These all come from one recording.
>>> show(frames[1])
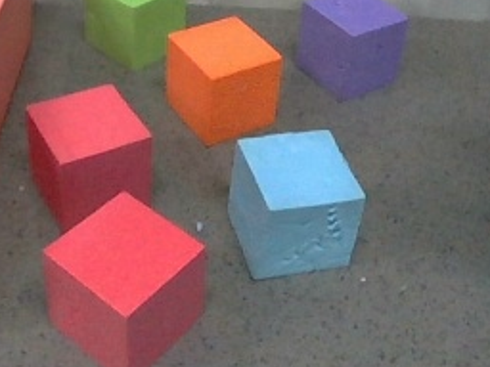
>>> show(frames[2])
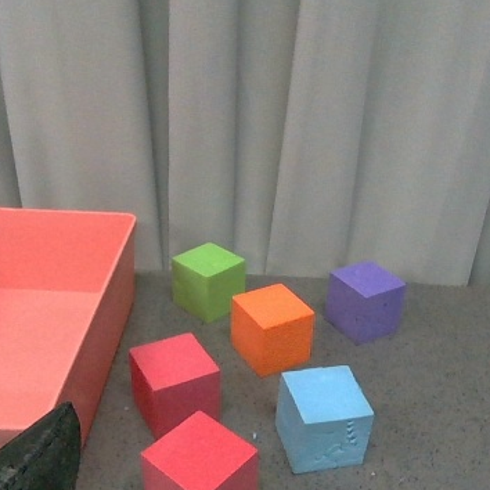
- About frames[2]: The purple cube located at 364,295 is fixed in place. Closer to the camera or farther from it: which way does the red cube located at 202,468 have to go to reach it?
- Farther
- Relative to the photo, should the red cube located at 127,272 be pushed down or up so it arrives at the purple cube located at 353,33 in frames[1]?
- Up
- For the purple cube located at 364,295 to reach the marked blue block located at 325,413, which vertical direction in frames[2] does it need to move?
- Down
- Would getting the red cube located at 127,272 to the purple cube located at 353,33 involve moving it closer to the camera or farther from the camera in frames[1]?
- Farther
